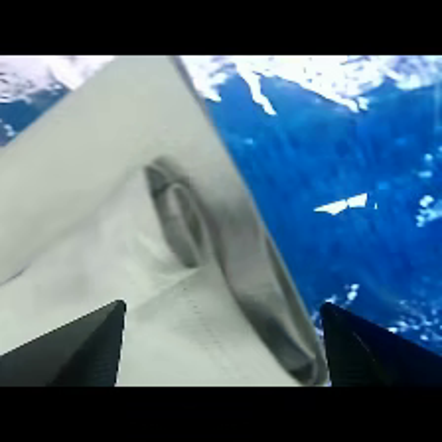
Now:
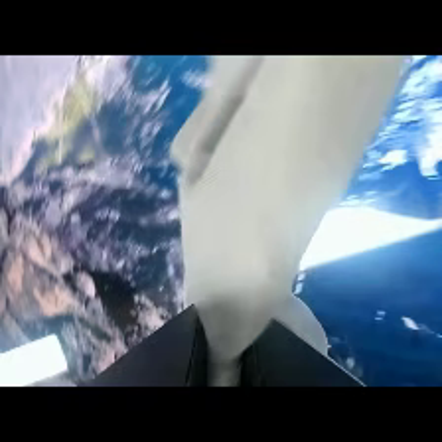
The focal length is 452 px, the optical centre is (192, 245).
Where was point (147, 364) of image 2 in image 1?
on the gripper
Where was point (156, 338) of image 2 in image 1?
on the gripper
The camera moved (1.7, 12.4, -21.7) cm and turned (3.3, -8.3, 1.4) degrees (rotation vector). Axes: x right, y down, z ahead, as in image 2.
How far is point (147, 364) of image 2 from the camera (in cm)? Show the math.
In image 1: it moves with the camera, so can't triangulate
Depth ≈ 11.4 cm
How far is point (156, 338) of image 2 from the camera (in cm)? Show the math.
In image 1: it moves with the camera, so can't triangulate
Depth ≈ 12.9 cm
